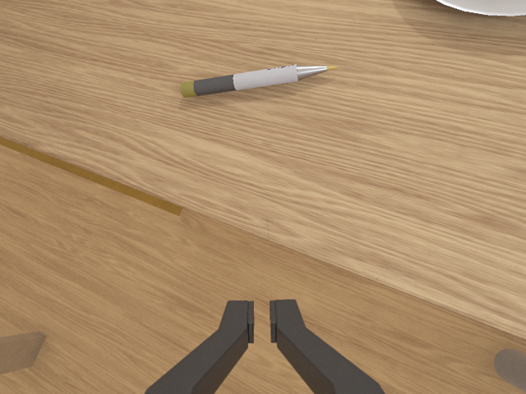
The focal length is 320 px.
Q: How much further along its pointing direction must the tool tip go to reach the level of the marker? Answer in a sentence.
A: Measured along the approach axis, the fingertips are short of the marker by 190 mm.
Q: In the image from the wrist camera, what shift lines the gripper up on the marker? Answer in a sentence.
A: The alignment correction needed for the marker in the gripper frame is 7 mm to the left and 105 mm up.
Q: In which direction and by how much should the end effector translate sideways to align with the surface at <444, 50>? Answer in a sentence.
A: To be in line with the surface at <444, 50>, the fingertips should slide 154 mm to the right.
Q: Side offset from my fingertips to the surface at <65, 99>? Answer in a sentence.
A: For the fingers to line up with the surface at <65, 99>, the hand should shift 220 mm to the left.
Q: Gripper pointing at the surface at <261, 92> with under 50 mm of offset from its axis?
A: No
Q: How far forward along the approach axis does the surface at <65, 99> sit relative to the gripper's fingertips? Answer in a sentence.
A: In the gripper's forward direction, the gap from the tips to the surface at <65, 99> measures 263 mm.
